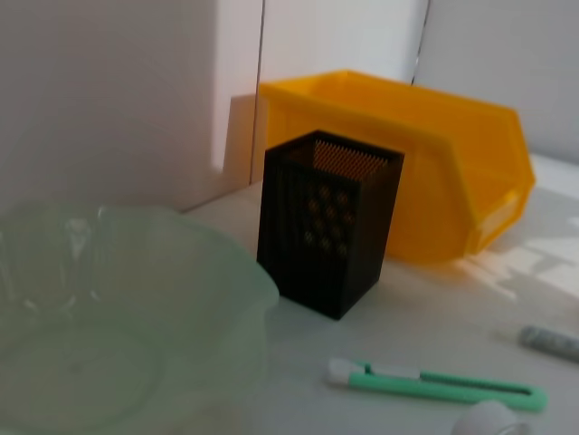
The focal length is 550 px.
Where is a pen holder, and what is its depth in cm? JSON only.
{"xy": [331, 222], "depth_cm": 35.0}
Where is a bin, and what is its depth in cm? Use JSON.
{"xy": [435, 180], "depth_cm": 40.8}
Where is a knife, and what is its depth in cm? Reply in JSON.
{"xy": [444, 385], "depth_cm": 31.7}
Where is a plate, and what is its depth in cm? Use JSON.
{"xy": [109, 335], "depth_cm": 33.6}
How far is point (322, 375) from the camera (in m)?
0.33
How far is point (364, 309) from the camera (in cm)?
39.2
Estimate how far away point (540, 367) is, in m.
0.35
